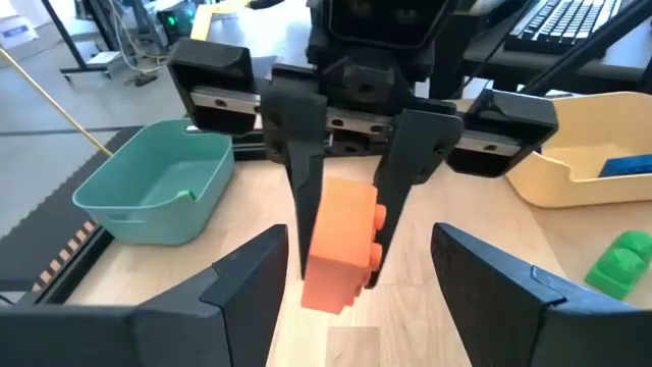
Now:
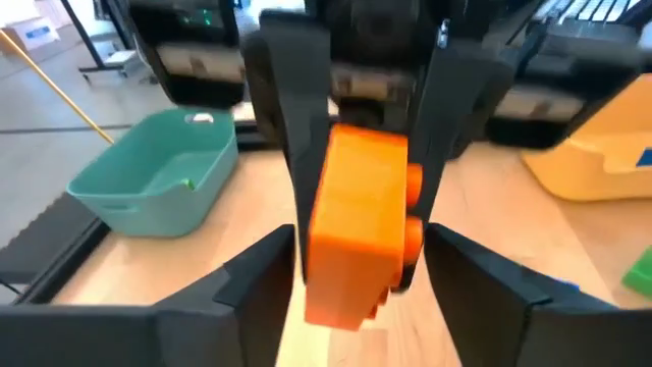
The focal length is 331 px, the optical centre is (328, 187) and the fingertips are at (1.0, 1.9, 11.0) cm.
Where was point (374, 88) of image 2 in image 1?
[360, 125]
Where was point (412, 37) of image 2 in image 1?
[389, 96]
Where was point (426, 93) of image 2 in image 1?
[397, 138]
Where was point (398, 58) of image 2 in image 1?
[379, 107]
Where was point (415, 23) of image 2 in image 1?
[391, 88]
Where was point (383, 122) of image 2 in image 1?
[368, 150]
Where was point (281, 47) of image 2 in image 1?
[289, 103]
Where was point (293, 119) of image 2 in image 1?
[297, 159]
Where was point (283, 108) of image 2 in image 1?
[290, 150]
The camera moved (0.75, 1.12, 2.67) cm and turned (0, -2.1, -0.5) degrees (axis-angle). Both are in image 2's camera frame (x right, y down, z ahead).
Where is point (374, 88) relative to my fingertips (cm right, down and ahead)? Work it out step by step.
In image 1: (360, 125)
Lens distortion: small
Corrected for the turn = (360, 125) rotated by (0, 2.1, 0.5) degrees = (373, 125)
Parallax in y = 125 - 88 = 37 px
Pixels from centre = 125 - 187 = -62 px
Depth = (focal length * move down - pixels from centre * move ahead) / parallax = (331 * 1.12 - (-62) * 2.67) / 37 = (370.72 - (-165.54)) / 37 = 536.26 / 37 = 14.5 cm
Right of the camera = (x - centre x) * depth / focal length = (374 - 328) * 14.5 / 331 = 2.0 cm
Down from the camera = (y - centre y) * depth / focal length = (88 - 187) * 14.5 / 331 = -4.3 cm
Offset = (right, down, depth) - fingertips = (2.0, -4.3, 14.5) - (1.0, 1.9, 11.0) = (1.0, -6.2, 3.5) cm
Between the fingers? no
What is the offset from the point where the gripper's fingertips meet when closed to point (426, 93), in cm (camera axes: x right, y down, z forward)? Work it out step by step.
In image 1: (397, 138)
Lens distortion: small
Corrected for the turn = (397, 138) rotated by (0, 2.1, 0.5) degrees = (410, 138)
Parallax in y = 138 - 93 = 45 px
Pixels from centre = 138 - 187 = -49 px
Depth = (focal length * move down - pixels from centre * move ahead) / parallax = (331 * 1.12 - (-49) * 2.67) / 45 = (370.72 - (-130.83)) / 45 = 501.55 / 45 = 11.1 cm
Right of the camera = (x - centre x) * depth / focal length = (426 - 328) * 11.1 / 331 = 3.3 cm
Down from the camera = (y - centre y) * depth / focal length = (93 - 187) * 11.1 / 331 = -3.2 cm
Offset = (right, down, depth) - fingertips = (3.3, -3.2, 11.1) - (1.0, 1.9, 11.0) = (2.3, -5.1, 0.1) cm
Between the fingers? no
